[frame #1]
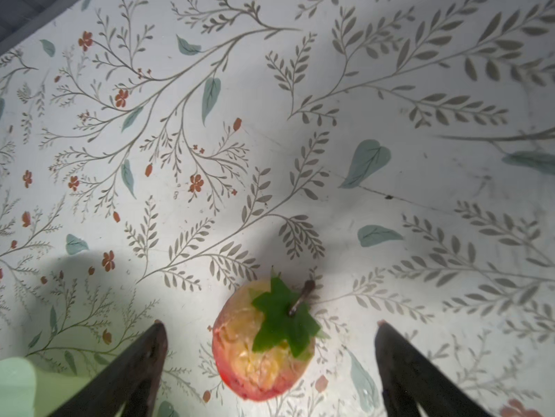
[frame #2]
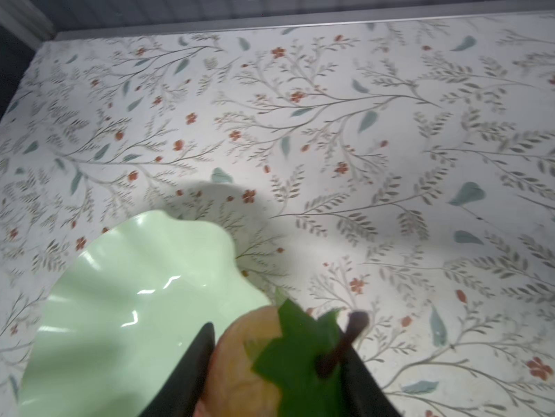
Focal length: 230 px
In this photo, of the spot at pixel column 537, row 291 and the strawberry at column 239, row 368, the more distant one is the spot at pixel column 537, row 291.
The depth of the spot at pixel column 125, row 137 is 0.334 meters.
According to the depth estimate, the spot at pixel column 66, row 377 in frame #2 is 0.211 meters from the camera.
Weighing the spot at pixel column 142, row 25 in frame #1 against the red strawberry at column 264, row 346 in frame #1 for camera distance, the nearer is the red strawberry at column 264, row 346 in frame #1.
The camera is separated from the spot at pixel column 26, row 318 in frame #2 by 0.290 meters.
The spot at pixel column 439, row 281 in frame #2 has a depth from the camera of 0.212 meters.
